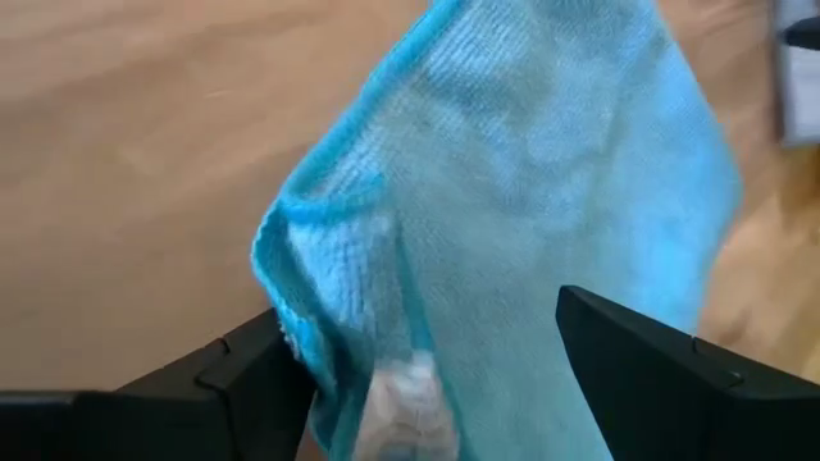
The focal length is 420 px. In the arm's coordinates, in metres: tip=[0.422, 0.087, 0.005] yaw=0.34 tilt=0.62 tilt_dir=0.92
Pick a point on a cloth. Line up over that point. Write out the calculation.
Cloth: pixel (519, 172)
Where the gripper would land: (432, 301)
Error right in the image ≈ 0.034 m
Error up in the image ≈ 0.038 m
Image right, in the arm's axes = (cos(yaw), sin(yaw)) = (cos(0.34), sin(0.34)) = (0.943, 0.333)
Image up, in the arm's axes = (-sin(yaw), cos(yaw)) = (-0.333, 0.943)
Move = error right × image right + error up × image up = 0.034 × (0.943, 0.333) + 0.038 × (-0.333, 0.943) = (0.019, 0.047) m
Target = tip + move = (0.422, 0.087) + (0.019, 0.047) = (0.441, 0.134) m
Distance to move = √(0.019² + 0.047²) = 0.051 m
Lined up already (within 0.02 m)? 0.051 ≥ 0.02, so no
